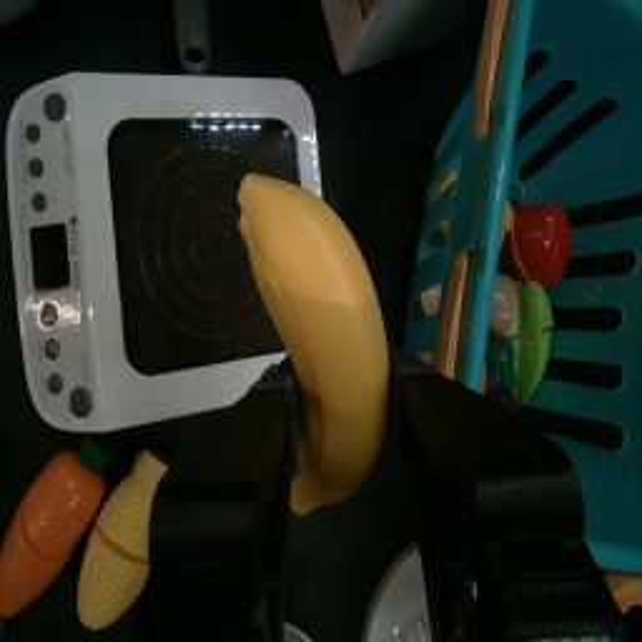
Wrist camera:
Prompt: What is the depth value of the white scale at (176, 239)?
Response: ~239 millimetres.

